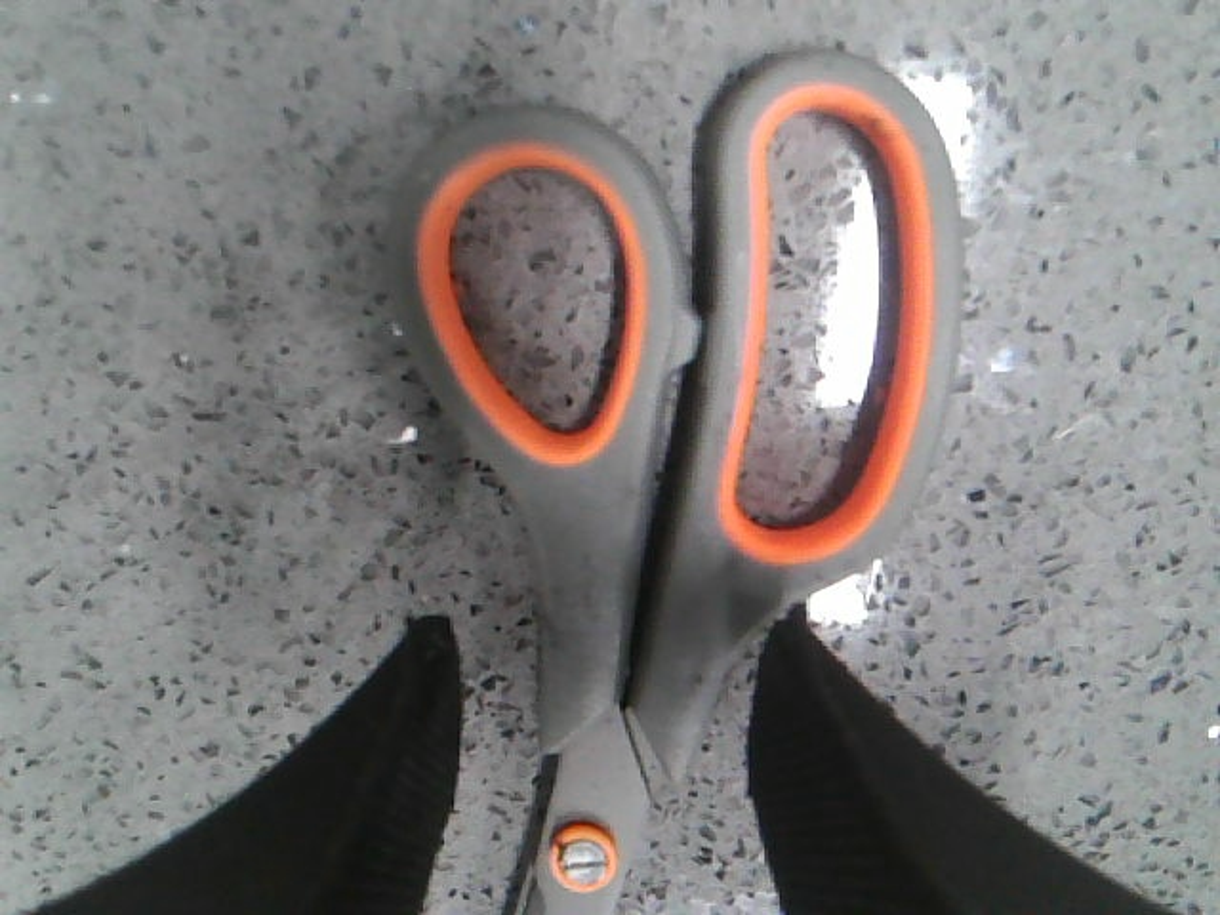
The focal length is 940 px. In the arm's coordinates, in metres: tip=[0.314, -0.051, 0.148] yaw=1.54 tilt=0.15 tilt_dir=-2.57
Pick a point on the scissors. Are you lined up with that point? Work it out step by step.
Scissors: at (668, 380)
Where the gripper would land: (618, 616)
Offset right in the picture ≈ 0.005 m
Offset up in the picture ≈ 0.034 m
Picture right, in the arm's axes = (cos(yaw), sin(yaw)) = (cos(1.54), sin(1.54)) = (0.031, 1.000)
Picture up, in the arm's axes = (-sin(yaw), cos(yaw)) = (-1.000, 0.031)
Move = offset right × picture right + offset up × picture up = 0.005 × (0.031, 1.000) + 0.034 × (-1.000, 0.031) = (-0.034, 0.006) m
Target = tip + move = (0.314, -0.051) + (-0.034, 0.006) = (0.280, -0.045) m
Distance to move = √((-0.034)² + 0.006²) = 0.035 m
Lined up (within 0.02 m)? 0.035 ≥ 0.02, so no
